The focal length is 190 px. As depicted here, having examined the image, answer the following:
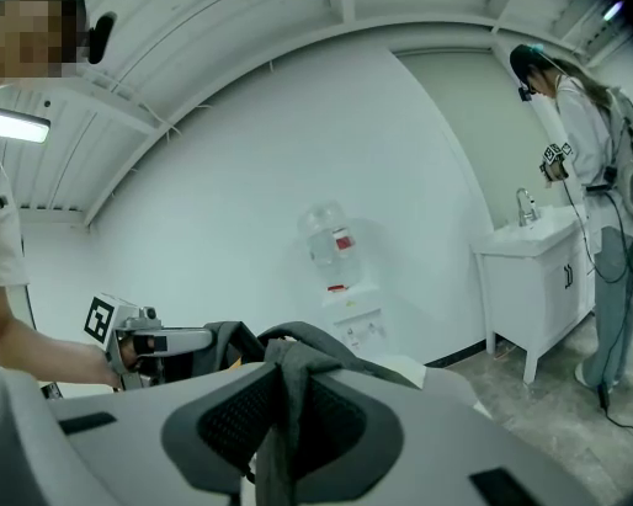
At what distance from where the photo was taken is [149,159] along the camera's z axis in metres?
1.409

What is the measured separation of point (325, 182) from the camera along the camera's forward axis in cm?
121.6

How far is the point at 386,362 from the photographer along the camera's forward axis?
0.769 metres

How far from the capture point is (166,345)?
16.4 cm

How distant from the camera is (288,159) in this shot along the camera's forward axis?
1.241m

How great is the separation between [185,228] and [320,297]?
1.288 meters

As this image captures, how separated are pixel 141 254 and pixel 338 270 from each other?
2040mm

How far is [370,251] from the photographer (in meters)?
1.195

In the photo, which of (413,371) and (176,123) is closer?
(413,371)

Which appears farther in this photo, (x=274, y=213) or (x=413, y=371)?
(x=274, y=213)

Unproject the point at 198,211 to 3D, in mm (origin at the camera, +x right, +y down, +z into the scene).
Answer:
(-968, -372, 1343)

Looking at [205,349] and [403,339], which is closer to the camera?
[205,349]

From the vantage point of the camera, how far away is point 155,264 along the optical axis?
1.426m

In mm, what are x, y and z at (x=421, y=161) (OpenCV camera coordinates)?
(716, -612, 1138)

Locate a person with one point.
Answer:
(602, 196)

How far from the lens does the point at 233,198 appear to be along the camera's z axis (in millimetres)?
1299

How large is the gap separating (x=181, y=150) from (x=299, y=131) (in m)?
1.137

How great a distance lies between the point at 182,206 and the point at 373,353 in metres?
1.833
